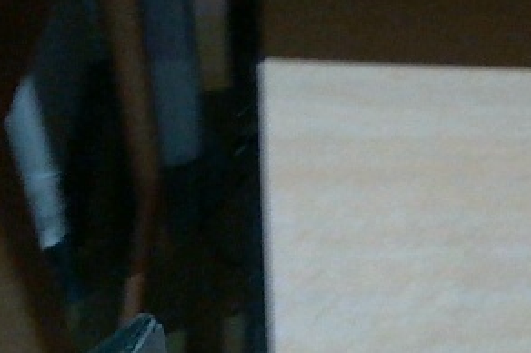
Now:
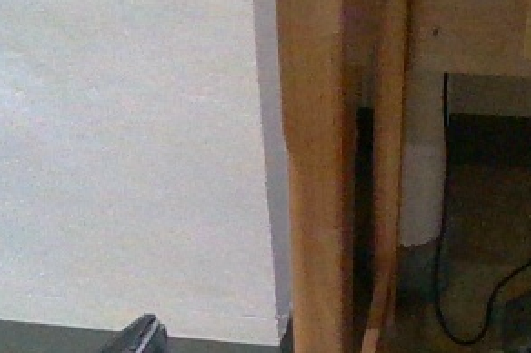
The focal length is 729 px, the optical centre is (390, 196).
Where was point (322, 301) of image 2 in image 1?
[14, 351]
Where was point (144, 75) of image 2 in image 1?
out of view
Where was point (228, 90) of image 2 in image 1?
out of view
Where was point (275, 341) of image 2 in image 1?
hidden
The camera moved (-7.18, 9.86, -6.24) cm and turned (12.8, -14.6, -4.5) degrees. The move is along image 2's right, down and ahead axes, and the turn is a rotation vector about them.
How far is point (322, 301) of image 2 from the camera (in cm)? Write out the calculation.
Match in image 1: (14, 351)
Lens distortion: small
With the camera's turn undone = (14, 351) rotated by (-12.8, 14.6, 4.5) degrees = (193, 486)
Shift in y = 486 - 301 = 185 px
Pixels from centre = 486 - 196 = 290 px
Depth = (focal length * move down - pixels from centre * move ahead) / shift = (729 * 9.86 - 290 * (-6.24)) / 185 = (7187.94 - (-1809.6)) / 185 = 8997.54 / 185 = 48.6 cm
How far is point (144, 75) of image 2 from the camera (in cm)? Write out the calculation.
Match in image 1: out of view, so can't triangulate
Estimated depth: about 72.6 cm
